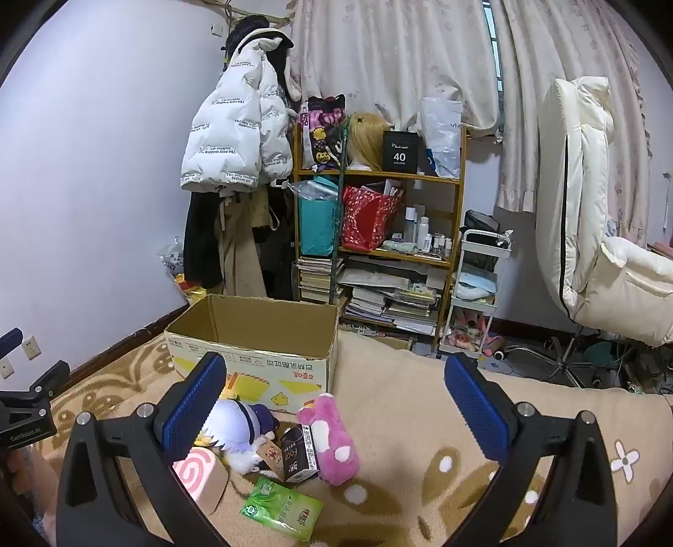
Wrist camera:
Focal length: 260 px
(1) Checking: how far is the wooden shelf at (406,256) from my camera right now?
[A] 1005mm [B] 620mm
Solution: A
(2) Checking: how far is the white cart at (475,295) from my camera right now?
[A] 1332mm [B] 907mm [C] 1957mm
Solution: B
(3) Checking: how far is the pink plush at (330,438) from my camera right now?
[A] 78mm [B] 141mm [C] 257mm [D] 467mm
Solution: C
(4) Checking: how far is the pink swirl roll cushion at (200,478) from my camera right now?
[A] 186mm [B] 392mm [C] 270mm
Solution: A
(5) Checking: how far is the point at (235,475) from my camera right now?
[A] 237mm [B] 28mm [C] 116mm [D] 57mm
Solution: A
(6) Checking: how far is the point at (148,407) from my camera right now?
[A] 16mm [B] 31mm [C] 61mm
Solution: C
